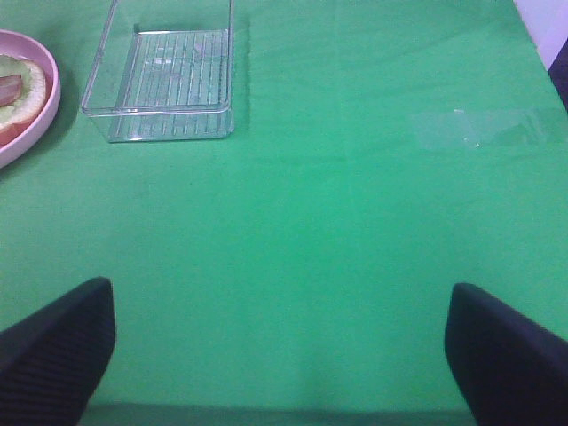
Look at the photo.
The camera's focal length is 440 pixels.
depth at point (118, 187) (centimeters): 40
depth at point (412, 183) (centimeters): 40
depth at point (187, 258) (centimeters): 36
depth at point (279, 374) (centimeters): 31
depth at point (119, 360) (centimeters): 32
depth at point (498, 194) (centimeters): 39
